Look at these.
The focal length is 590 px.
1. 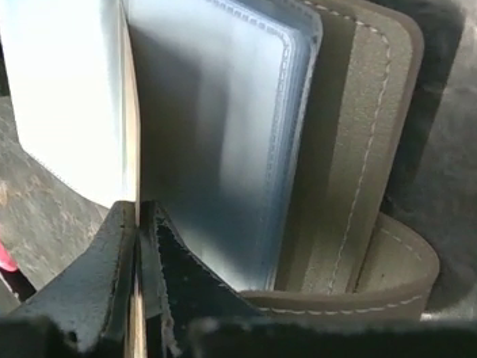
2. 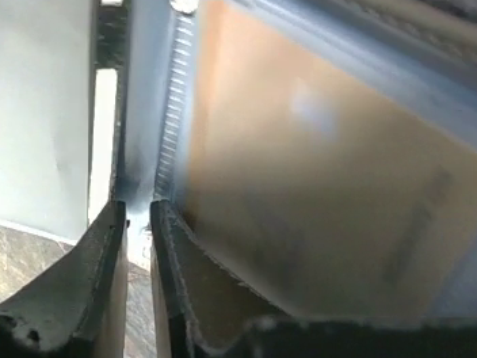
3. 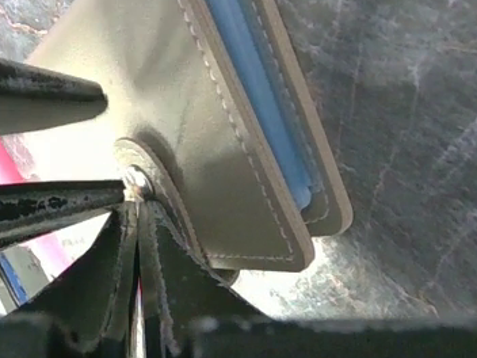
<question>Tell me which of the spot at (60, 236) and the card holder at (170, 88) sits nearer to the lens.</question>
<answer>card holder at (170, 88)</answer>
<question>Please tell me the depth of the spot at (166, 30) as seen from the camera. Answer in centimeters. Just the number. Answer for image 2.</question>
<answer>11.3</answer>
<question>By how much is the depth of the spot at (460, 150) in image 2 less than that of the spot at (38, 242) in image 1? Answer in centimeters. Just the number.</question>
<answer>19.8</answer>
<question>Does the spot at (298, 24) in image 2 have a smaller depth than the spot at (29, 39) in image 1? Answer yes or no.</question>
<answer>yes</answer>
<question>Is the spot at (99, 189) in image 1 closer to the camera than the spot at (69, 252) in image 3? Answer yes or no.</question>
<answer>yes</answer>
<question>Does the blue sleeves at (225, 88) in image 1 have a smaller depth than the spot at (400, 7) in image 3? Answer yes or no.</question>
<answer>no</answer>
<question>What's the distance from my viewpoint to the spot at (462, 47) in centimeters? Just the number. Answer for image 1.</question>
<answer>9.5</answer>
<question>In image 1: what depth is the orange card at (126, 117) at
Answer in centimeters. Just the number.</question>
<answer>15.1</answer>
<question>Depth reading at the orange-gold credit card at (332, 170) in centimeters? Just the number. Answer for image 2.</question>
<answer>11.0</answer>
